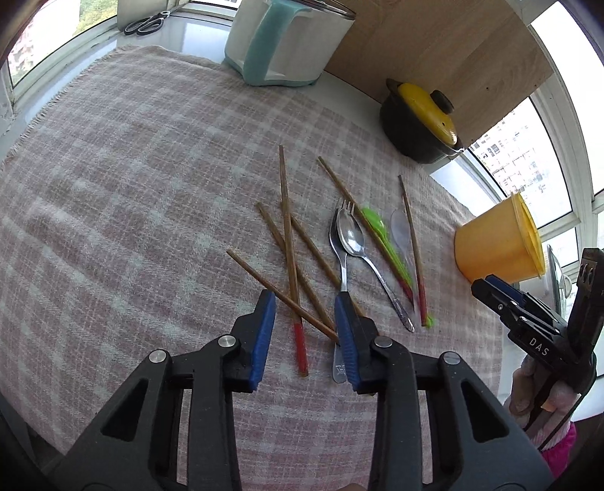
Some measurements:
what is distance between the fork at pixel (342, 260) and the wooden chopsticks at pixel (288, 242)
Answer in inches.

2.3 inches

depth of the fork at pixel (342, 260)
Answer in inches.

9.0 inches

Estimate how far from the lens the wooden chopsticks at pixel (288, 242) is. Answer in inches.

8.2 inches

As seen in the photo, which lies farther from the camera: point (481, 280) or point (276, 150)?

point (276, 150)

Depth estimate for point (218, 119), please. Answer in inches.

9.0 inches

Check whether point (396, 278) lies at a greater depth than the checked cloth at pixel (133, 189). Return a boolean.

true

